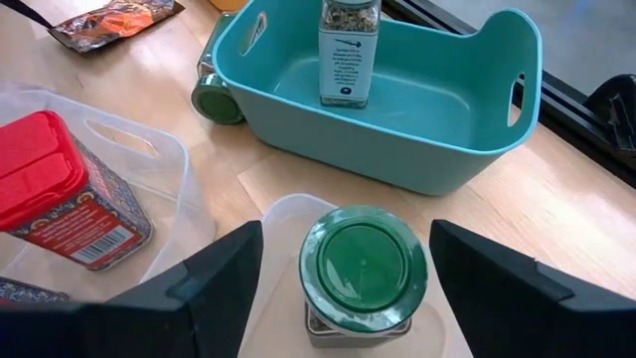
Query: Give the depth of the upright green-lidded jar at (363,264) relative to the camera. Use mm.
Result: 114 mm.
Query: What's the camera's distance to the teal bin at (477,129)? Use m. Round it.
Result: 0.27 m.
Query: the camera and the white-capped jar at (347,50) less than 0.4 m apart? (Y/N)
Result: Y.
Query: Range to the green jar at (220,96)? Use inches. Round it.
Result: 10 in.
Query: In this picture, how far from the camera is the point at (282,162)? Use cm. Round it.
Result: 27 cm.
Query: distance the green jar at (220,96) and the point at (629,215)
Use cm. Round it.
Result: 32 cm.
